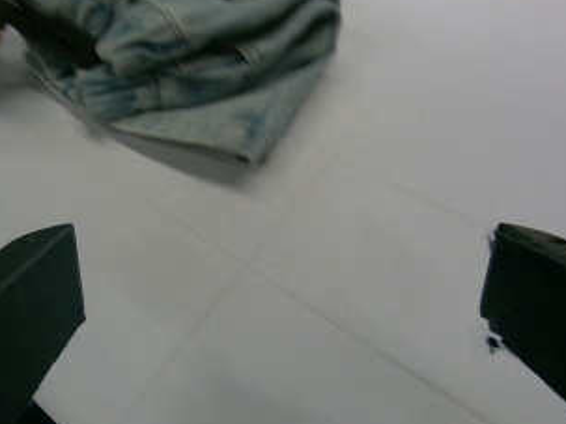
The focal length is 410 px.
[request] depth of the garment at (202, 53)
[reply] 249 mm
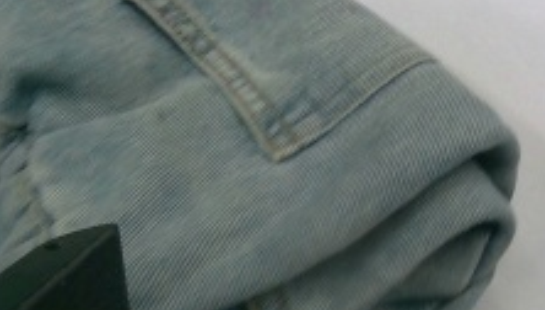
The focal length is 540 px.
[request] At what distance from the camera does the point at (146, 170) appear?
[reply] 141 mm
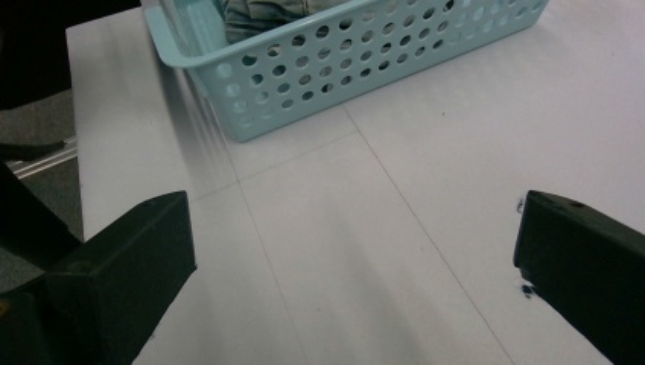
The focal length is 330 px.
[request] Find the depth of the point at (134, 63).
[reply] 297 mm
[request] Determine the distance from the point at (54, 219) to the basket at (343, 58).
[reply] 374 mm
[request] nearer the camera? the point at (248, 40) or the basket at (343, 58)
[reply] The point at (248, 40)
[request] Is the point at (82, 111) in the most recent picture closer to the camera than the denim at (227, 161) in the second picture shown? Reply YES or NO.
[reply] NO
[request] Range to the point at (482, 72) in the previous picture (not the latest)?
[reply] 203 mm
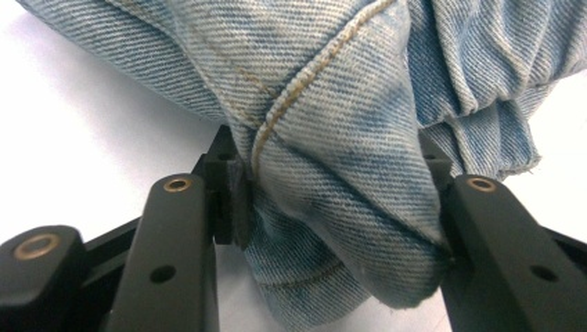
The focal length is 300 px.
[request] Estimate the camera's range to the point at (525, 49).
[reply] 80 mm
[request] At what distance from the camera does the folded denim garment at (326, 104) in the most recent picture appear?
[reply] 59 mm
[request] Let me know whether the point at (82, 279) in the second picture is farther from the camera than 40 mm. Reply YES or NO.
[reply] YES
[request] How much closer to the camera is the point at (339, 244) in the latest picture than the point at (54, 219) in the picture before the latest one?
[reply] 304 mm
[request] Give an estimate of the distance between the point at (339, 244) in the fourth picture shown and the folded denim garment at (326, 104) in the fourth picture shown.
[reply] 31 mm
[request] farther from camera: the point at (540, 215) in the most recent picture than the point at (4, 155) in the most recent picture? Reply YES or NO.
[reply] YES
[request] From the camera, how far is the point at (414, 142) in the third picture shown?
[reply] 230 mm
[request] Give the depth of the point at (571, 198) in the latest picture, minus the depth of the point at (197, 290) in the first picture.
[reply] -67 mm
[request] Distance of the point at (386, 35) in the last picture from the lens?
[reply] 61 mm
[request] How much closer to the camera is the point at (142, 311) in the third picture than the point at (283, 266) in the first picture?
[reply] 147 mm
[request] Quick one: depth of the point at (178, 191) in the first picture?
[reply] 237 mm
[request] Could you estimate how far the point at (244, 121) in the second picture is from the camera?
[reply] 153 mm
